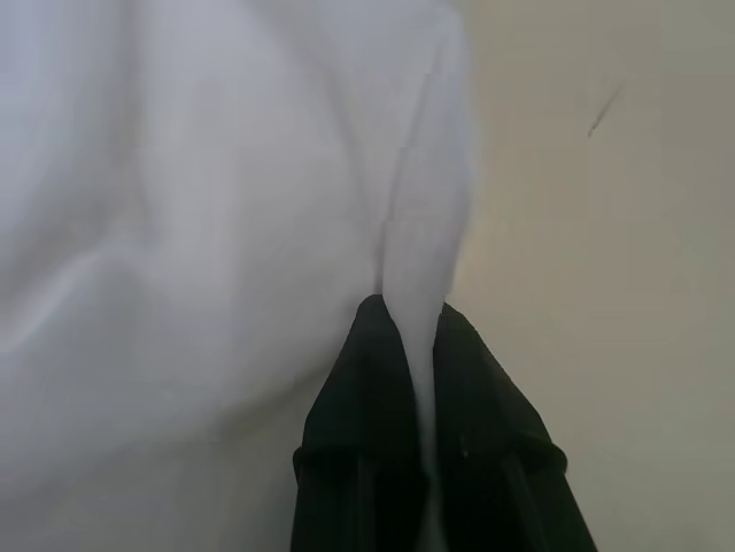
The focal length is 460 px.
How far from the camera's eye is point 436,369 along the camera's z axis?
67mm

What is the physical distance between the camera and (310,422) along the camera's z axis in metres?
0.071

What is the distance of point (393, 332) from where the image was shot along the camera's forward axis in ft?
0.247

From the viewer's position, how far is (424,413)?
2.46 inches

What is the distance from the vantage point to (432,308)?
0.219ft
